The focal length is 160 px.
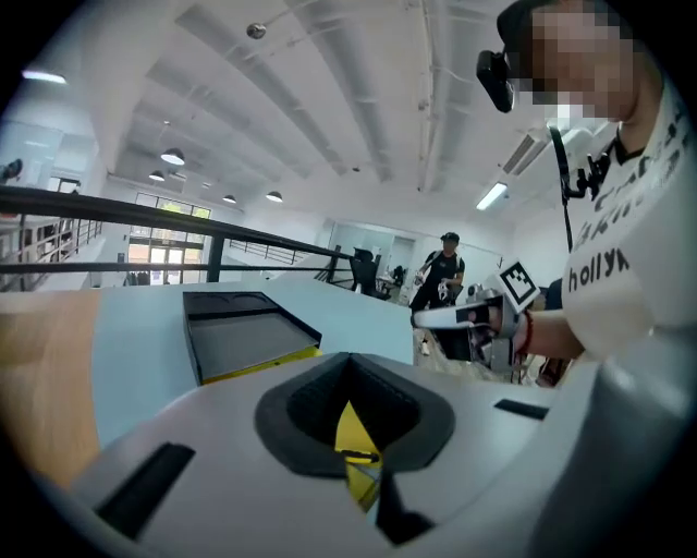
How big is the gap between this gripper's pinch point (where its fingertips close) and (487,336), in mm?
205

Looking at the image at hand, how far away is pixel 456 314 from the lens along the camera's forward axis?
18.9cm

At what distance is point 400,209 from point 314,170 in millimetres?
3019

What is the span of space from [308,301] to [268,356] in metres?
0.49

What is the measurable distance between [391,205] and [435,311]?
485.8 cm

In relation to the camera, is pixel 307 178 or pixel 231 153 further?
pixel 307 178

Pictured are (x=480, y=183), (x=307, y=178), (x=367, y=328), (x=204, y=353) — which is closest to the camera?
(x=204, y=353)

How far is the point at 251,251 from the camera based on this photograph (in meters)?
6.08

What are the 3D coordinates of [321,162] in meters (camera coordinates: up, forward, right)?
(3.332, 4.238, -0.768)

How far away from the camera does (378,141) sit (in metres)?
2.91

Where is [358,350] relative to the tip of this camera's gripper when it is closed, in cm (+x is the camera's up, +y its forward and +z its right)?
(-13.8, 29.2, 2.0)

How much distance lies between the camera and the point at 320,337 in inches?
11.53

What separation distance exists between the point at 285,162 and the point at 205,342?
17.670ft

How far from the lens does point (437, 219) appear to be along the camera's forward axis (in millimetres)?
4090

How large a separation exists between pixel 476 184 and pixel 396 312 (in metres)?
4.24

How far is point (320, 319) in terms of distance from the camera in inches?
21.35

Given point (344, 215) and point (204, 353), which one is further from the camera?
point (344, 215)

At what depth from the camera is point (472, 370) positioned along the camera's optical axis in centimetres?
156.8

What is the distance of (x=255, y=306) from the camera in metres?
0.33

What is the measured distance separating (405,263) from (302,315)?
4444mm

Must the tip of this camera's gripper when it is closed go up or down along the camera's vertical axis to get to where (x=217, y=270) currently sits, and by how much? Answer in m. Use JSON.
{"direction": "up", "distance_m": 0.082}

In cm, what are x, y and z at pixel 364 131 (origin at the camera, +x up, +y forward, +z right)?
(283.9, 259.3, 31.8)

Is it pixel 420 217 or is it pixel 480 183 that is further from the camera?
pixel 420 217

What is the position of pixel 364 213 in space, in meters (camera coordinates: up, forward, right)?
(1.879, 4.676, 0.481)

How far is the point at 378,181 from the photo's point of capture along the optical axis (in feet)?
14.64

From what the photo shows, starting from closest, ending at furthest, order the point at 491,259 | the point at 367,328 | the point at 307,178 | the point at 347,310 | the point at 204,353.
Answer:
1. the point at 204,353
2. the point at 367,328
3. the point at 347,310
4. the point at 491,259
5. the point at 307,178

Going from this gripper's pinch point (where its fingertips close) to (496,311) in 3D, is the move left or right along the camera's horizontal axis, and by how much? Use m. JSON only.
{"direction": "right", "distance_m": 0.183}
